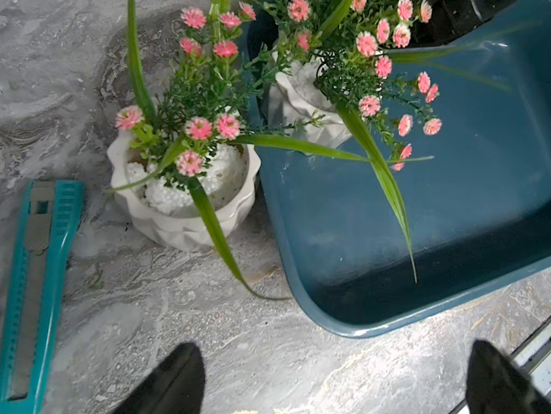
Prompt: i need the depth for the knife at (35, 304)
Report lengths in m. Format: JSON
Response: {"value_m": 0.267}

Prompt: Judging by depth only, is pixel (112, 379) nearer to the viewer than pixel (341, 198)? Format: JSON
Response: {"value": true}

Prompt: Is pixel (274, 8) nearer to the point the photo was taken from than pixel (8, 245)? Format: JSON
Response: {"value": true}

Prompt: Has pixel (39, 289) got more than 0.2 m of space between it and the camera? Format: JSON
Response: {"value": true}

